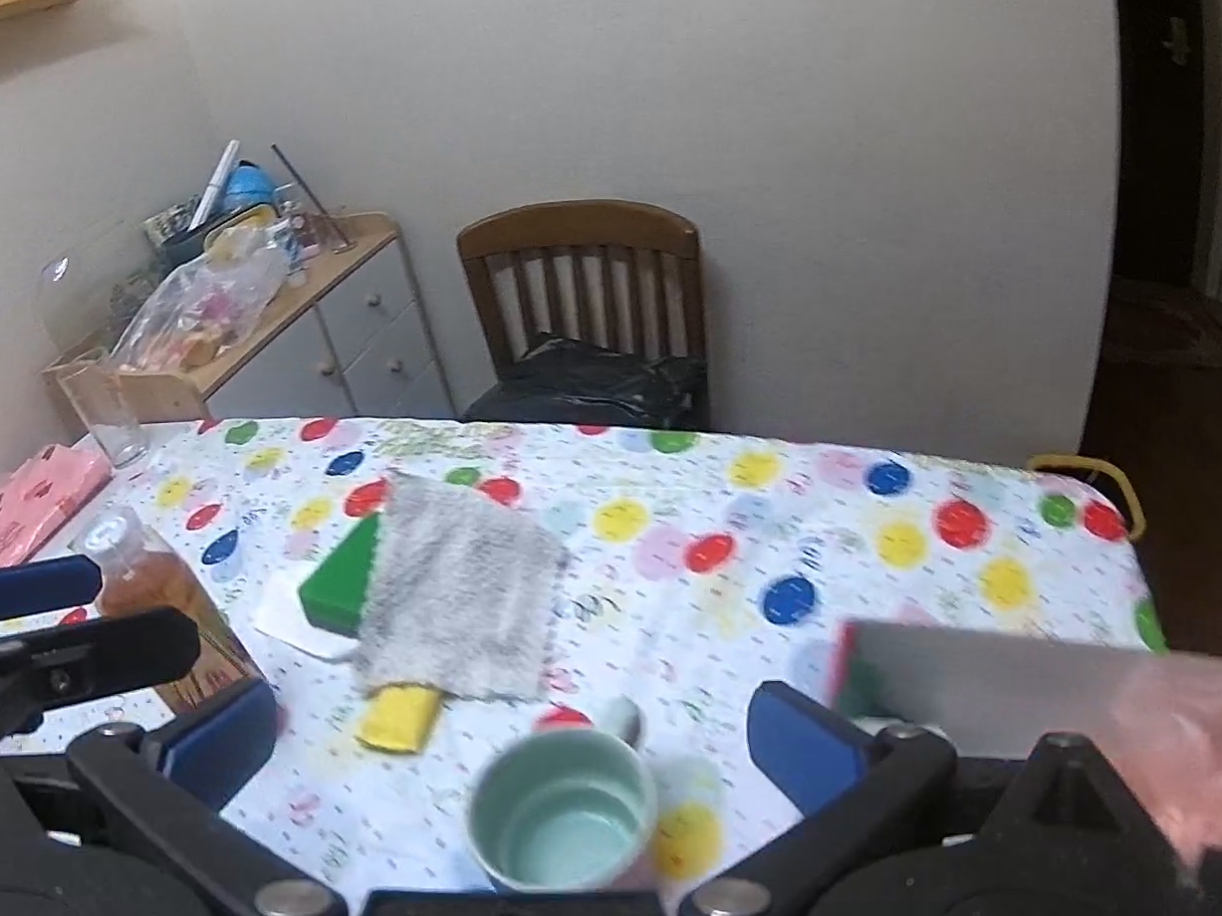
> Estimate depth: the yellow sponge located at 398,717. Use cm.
Maybe 45.6 cm.
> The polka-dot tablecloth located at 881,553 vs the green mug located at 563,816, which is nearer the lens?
That would be the green mug.
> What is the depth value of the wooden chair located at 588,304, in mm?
1308 mm from the camera.
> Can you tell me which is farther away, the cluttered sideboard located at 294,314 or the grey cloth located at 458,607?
That's the cluttered sideboard.
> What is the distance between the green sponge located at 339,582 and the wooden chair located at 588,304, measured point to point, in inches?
About 36.7 in, straight-line.
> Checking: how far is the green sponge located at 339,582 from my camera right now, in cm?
Approximately 52.4 cm.
